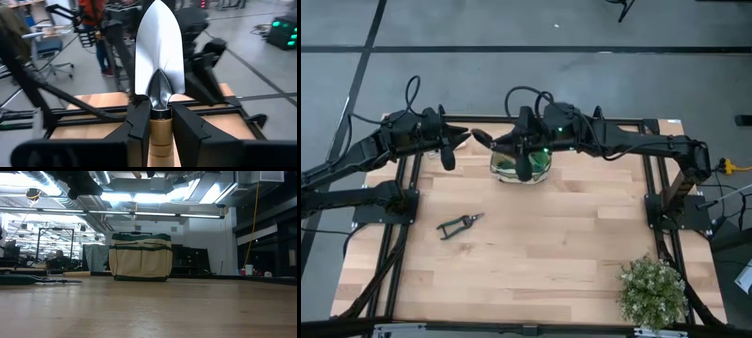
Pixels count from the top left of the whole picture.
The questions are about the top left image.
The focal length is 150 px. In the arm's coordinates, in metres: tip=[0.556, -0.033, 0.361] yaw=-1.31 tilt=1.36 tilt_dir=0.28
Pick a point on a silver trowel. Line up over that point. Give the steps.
Silver trowel: at (159, 55)
Going straight down, the gripper lands at: (162, 108)
Gap right in the picture ≈ 0.000 m
Gap up in the picture ≈ 0.016 m
Picture right, in the arm's axes = (cos(yaw), sin(yaw)) = (cos(-1.31), sin(-1.31)) = (0.258, -0.966)
Picture up, in the arm's axes = (-sin(yaw), cos(yaw)) = (0.966, 0.258)
Move = gap right * picture right + gap up * picture up = 0.000 * (0.258, -0.966) + 0.016 * (0.966, 0.258) = (0.015, 0.004) m
Target = tip + move = (0.556, -0.033) + (0.015, 0.004) = (0.571, -0.029) m
Length of the move = sqrt(0.015^2 + 0.004^2) = 0.016 m
Lined up already (within 0.02 m)? 0.016 < 0.02, so yes
